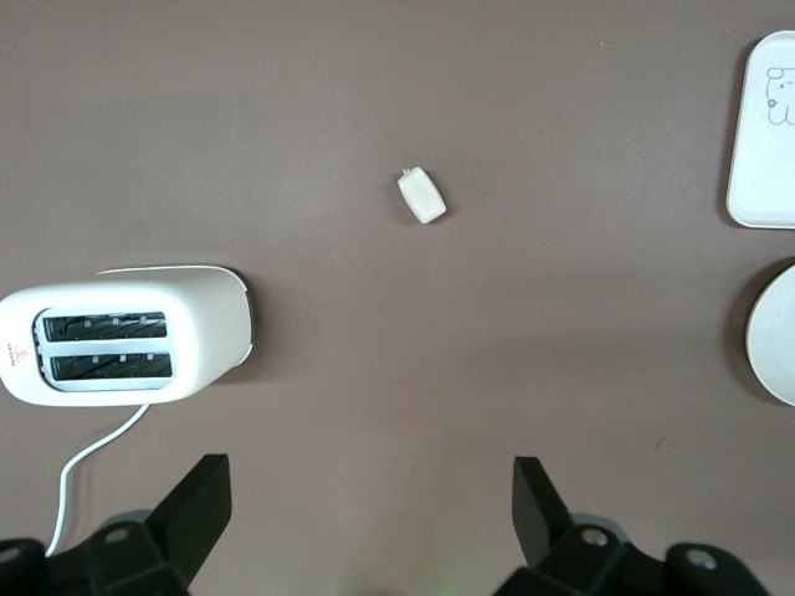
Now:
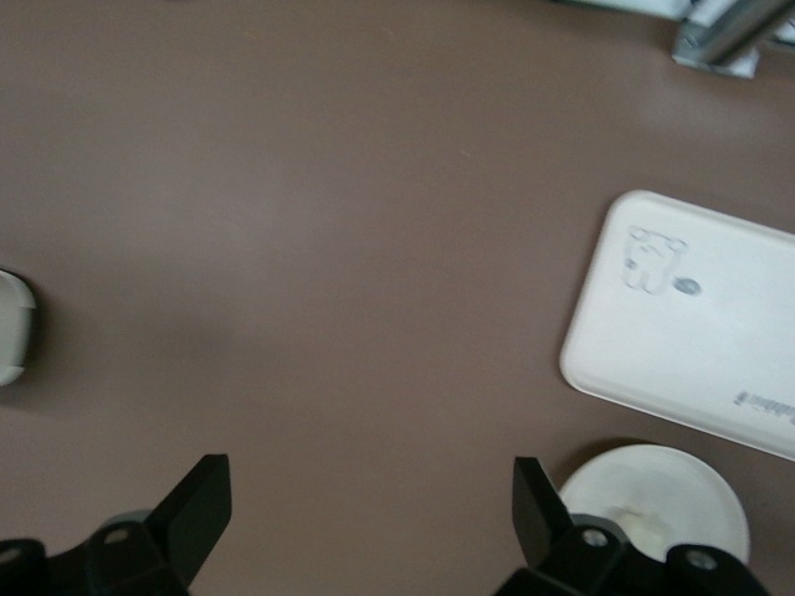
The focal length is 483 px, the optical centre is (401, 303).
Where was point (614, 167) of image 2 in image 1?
[743, 16]
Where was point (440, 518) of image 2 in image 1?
[647, 367]
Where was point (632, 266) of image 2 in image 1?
[774, 104]
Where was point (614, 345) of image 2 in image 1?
[771, 180]
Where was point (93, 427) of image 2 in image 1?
[328, 379]
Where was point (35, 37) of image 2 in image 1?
[173, 43]
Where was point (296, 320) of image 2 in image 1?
[485, 236]
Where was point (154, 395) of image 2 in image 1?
[375, 336]
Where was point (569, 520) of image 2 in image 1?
on the gripper
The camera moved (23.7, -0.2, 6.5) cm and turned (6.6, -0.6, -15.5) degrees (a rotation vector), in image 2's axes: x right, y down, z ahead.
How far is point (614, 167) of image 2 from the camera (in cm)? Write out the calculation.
Same point in image 1: (743, 16)
Lens distortion: small
Corrected for the turn = (743, 16) rotated by (-6.6, 0.6, 15.5) degrees = (789, 180)
Disparity in x = 789 − 614 = 175 px
Pixels from centre = 789 − 401 = 388 px
Depth = (focal length × move right − pixels from centre × move ahead) / disparity = (483 × 23.7 − 388 × 6.5) / 175 = (11447.1 − 2522) / 175 = 8925.1 / 175 = 51.0 cm
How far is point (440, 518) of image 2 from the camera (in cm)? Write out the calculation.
Same point in image 1: (647, 367)
Lens distortion: small
Corrected for the turn = (647, 367) rotated by (-6.6, 0.6, 15.5) degrees = (626, 492)
Disparity in x = 626 − 440 = 186 px
Pixels from centre = 626 − 401 = 225 px
Depth = (focal length × move right − pixels from centre × move ahead) / disparity = (483 × 23.7 − 225 × 6.5) / 186 = (11447.1 − 1462.5) / 186 = 9984.6 / 186 = 53.7 cm
